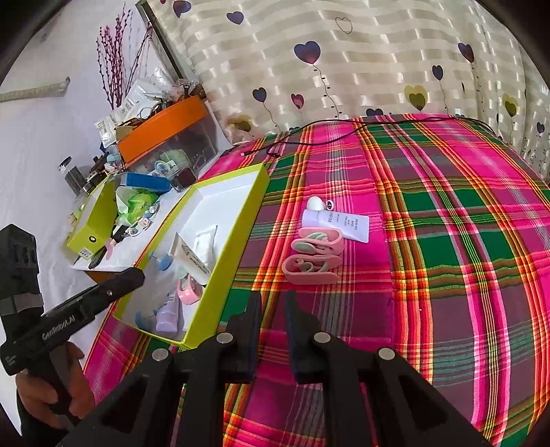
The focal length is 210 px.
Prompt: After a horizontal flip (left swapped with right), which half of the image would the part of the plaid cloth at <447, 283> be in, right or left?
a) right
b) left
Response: b

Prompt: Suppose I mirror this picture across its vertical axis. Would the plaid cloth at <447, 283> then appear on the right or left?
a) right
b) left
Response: b

